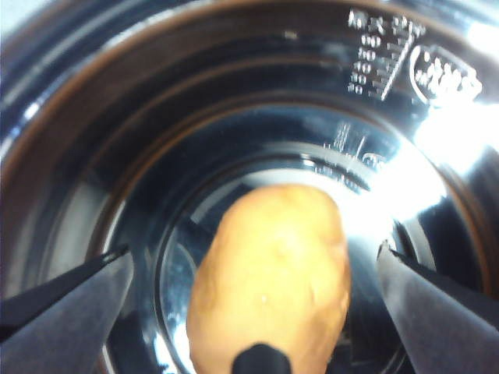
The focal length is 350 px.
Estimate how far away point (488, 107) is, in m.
0.121
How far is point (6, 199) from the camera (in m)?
0.120
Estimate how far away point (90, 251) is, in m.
0.158
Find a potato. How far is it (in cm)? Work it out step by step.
Location: (273, 280)
Edges: (268, 186), (268, 344)
Size in the image = 344 - 186 = 158 px
Physical size: about 5.7 cm
Distance = focal length * physical size / size in the image = 350 * 5.7 / 158 = 12.6 cm
